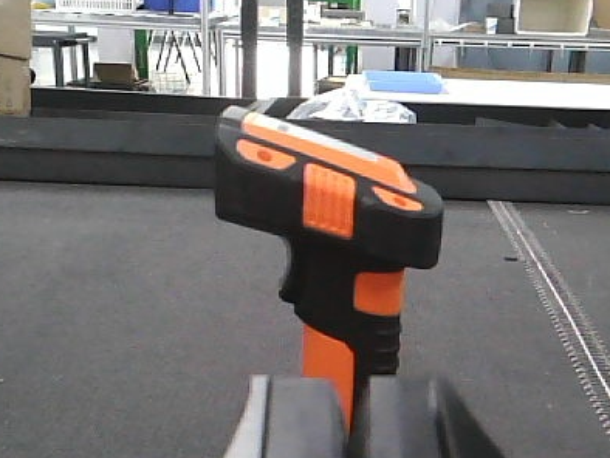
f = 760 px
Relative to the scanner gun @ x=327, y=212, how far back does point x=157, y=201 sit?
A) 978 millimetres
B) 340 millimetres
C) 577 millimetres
C
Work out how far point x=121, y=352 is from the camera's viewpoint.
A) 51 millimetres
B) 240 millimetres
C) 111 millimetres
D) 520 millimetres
D
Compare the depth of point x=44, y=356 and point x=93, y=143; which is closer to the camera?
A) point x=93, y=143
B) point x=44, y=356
B
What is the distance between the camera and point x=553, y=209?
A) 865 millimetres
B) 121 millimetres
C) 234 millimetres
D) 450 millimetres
A
